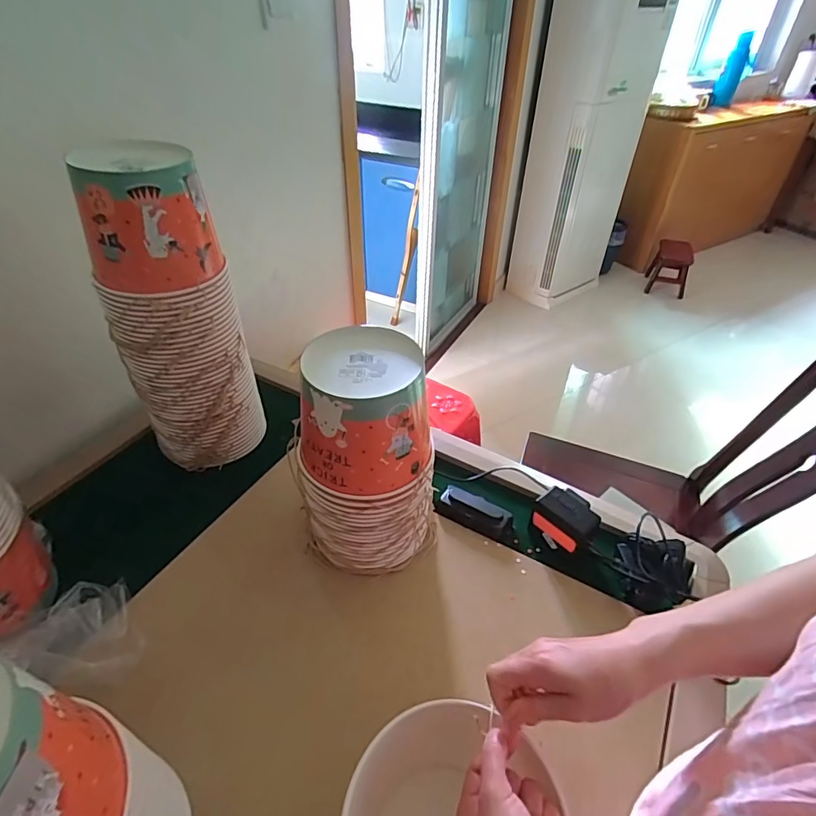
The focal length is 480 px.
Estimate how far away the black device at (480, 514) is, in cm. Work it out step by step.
Opposite edges: (437, 498), (514, 535)
Real size: about 12.4 cm
Size in the image = sqrt((514 - 437)^2 + (535 - 498)^2) = 85 px
Distance = focal length * real size / size in the image = 480 * 12.4 / 85 = 70.0 cm
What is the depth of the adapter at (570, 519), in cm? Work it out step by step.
Opposite edges: (539, 497), (591, 537)
Real size: about 9.1 cm
Size in the image = sqrt((591 - 539)^2 + (537 - 497)^2) = 66 px
Distance = focal length * real size / size in the image = 480 * 9.1 / 66 = 66.2 cm
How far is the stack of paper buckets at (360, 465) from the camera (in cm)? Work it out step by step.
Opposite edges: (360, 325), (360, 572)
Real size: about 30.3 cm
Size in the image = 572 - 325 = 247 px
Distance = focal length * real size / size in the image = 480 * 30.3 / 247 = 58.9 cm
